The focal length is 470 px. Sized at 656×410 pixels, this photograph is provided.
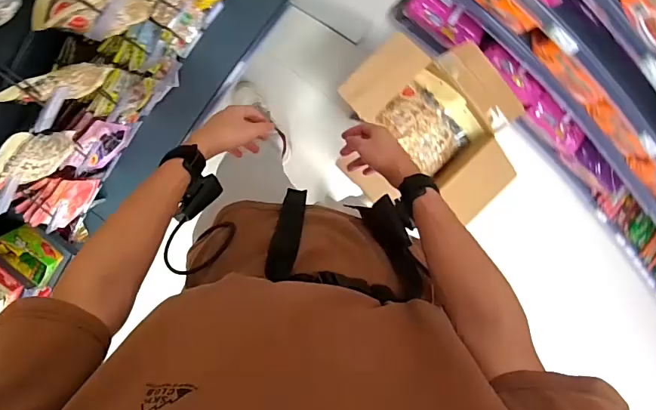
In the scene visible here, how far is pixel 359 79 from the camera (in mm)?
1087

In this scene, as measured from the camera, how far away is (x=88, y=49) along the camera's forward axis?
0.909 m

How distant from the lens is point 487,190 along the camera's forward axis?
3.783ft

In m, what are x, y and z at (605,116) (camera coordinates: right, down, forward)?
(0.700, -0.229, 1.005)

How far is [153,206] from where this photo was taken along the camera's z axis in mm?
463

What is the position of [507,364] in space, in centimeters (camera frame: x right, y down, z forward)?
(15.4, 12.8, 35.3)

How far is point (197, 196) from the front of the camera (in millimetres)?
566

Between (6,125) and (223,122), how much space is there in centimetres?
72.0

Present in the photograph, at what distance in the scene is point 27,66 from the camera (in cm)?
87.3

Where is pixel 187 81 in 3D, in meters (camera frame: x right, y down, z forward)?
(-0.401, -0.369, 1.298)

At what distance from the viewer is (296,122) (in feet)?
4.821

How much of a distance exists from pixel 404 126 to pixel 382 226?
62.4 centimetres

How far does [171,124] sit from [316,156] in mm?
482

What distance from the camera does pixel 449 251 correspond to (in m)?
0.492

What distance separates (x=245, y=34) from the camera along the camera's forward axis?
1.327m

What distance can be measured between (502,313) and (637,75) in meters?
0.740
